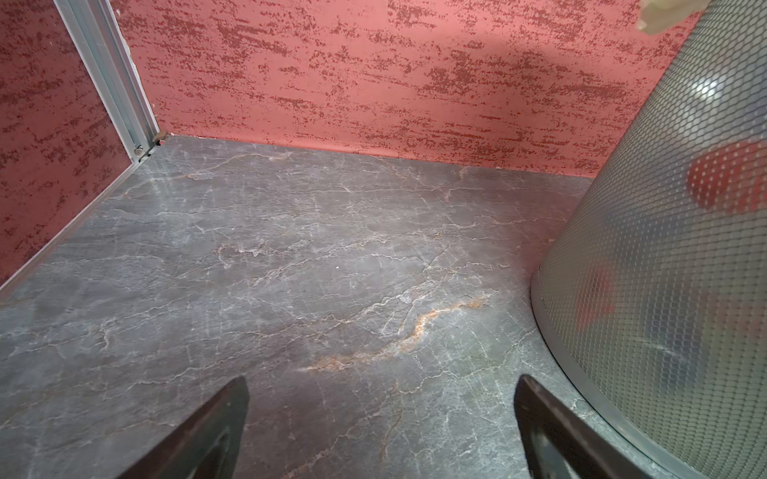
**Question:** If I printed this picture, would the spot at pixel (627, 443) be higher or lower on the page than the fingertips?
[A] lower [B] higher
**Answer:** [A]

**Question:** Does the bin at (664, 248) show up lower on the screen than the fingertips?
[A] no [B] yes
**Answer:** [A]

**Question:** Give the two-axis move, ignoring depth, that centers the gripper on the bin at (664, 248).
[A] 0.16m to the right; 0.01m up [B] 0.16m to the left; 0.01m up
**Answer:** [A]

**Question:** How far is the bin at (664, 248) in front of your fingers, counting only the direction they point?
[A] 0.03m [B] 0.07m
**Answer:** [B]

